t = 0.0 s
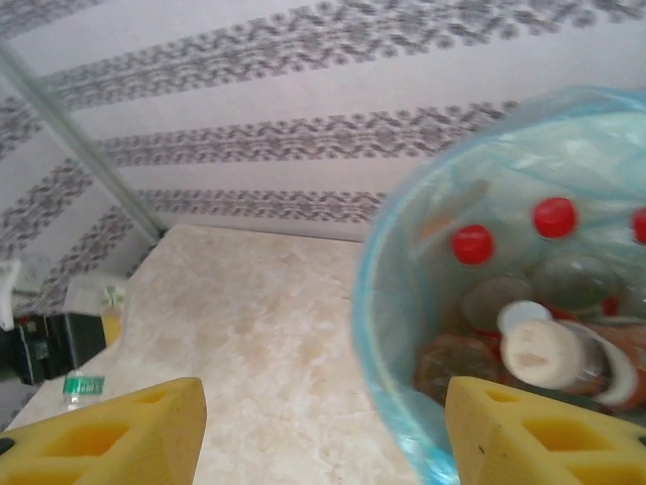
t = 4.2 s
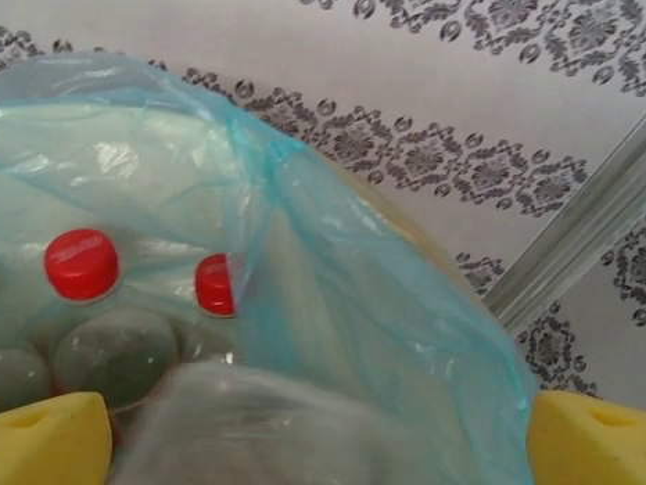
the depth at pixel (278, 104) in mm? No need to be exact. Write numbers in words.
three hundred eighty-two millimetres
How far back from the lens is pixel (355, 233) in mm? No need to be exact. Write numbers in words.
two hundred eleven millimetres
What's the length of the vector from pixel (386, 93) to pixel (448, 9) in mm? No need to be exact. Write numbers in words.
seventy millimetres
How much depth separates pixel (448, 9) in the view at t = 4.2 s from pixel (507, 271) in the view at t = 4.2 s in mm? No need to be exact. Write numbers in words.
two hundred eight millimetres
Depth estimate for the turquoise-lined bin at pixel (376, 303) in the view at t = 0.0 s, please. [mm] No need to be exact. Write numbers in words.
two hundred thirty-two millimetres
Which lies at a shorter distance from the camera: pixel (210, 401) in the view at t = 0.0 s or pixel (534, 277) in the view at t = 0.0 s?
pixel (534, 277) in the view at t = 0.0 s
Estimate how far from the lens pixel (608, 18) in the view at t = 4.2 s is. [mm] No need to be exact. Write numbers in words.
three hundred forty-five millimetres
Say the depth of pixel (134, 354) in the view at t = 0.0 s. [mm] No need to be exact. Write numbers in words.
six hundred ninety-one millimetres
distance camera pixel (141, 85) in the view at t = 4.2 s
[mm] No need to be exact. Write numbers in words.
two hundred twenty-three millimetres
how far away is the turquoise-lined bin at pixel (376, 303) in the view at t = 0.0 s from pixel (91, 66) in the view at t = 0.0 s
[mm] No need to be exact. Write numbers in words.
six hundred fifty-two millimetres
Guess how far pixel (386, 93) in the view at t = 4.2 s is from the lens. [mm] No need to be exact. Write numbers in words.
three hundred eighty millimetres
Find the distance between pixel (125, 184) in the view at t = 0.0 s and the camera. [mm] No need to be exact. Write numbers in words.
eight hundred seventy millimetres
